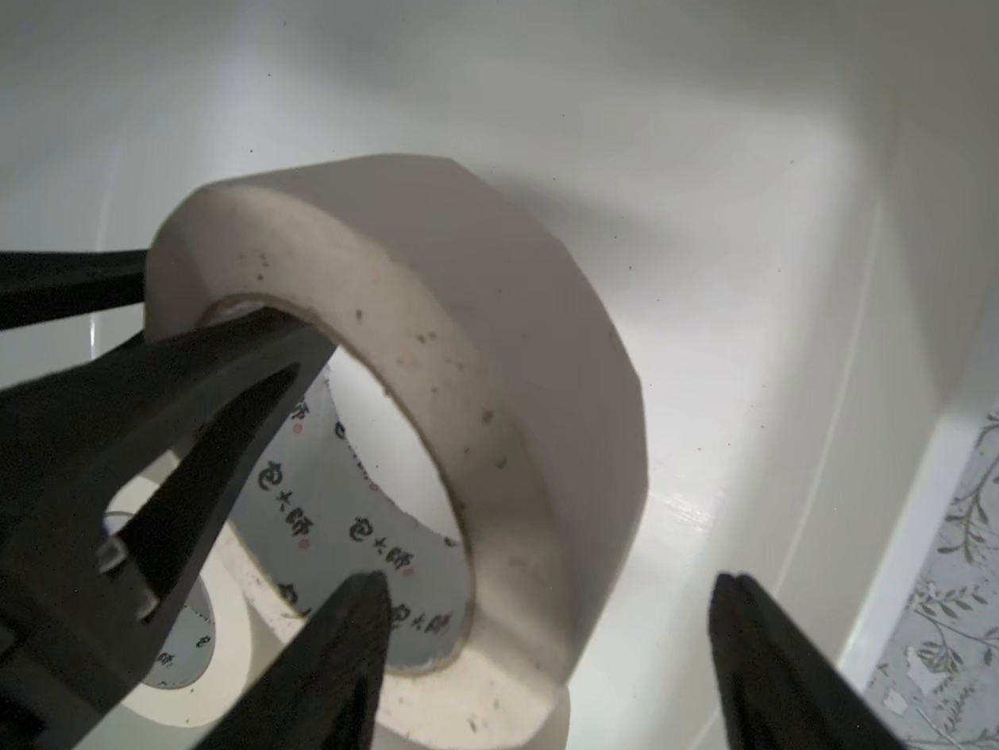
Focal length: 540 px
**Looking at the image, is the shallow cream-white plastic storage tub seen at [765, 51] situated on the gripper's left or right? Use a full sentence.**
Relative to my fingers, the shallow cream-white plastic storage tub seen at [765, 51] is on my right.

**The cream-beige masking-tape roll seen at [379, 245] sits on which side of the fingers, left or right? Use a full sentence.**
Relative to the end effector, the cream-beige masking-tape roll seen at [379, 245] falls on the left.

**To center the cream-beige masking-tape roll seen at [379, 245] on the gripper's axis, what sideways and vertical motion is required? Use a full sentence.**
The in-plane displacement from the gripper axis to the cream-beige masking-tape roll seen at [379, 245] amounts to 0.030m left and 0.055m up.

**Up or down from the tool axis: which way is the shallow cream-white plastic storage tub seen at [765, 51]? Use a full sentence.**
In the tool frame, the vertical direction toward the shallow cream-white plastic storage tub seen at [765, 51] is up.

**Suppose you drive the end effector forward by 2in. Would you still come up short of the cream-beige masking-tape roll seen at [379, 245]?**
nope

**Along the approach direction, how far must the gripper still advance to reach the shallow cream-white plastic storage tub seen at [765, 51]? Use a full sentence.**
Counting only the direction the gripper points, the shallow cream-white plastic storage tub seen at [765, 51] is ahead of the jaw tips by 0.156m.

